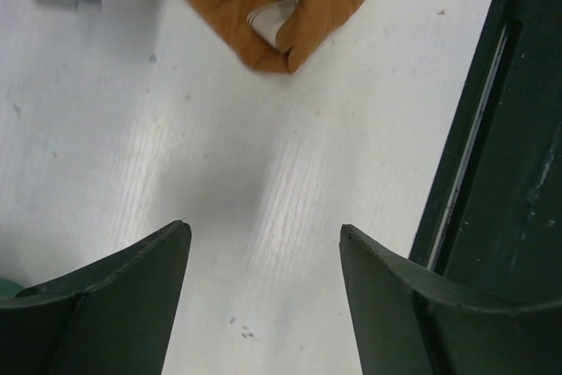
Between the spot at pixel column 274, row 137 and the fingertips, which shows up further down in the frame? The fingertips.
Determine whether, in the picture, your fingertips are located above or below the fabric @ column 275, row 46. Below.
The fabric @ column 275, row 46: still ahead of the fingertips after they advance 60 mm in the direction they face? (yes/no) Yes.
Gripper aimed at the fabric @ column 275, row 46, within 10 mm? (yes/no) No.
